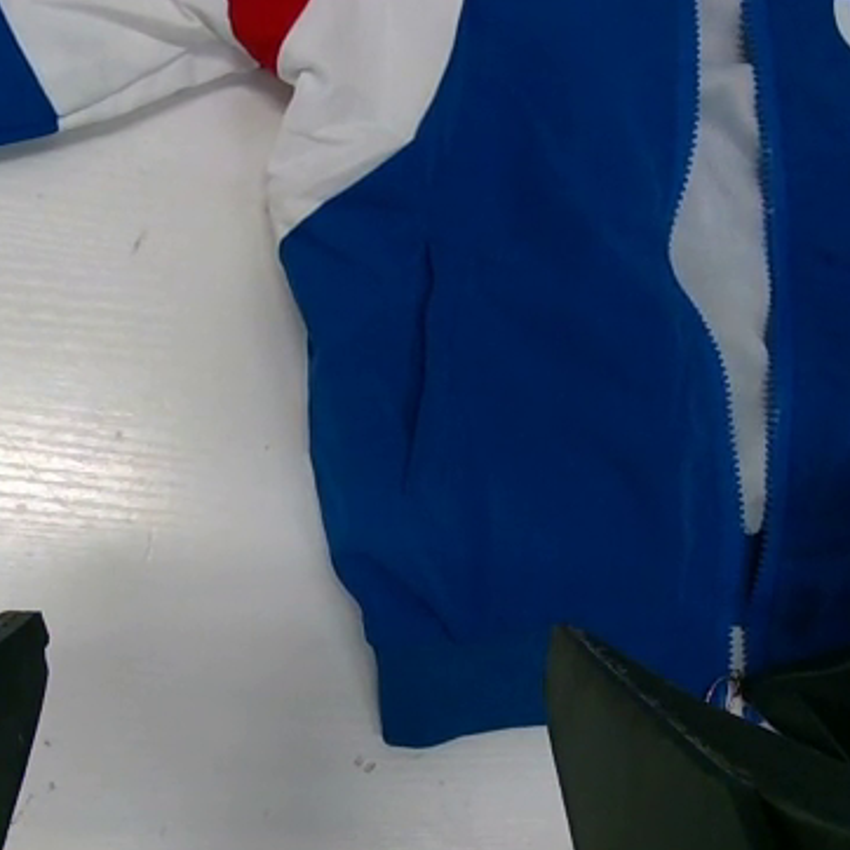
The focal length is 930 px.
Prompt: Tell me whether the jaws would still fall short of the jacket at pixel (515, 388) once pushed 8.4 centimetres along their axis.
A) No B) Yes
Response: B

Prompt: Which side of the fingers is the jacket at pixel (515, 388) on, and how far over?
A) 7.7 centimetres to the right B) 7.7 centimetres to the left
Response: A

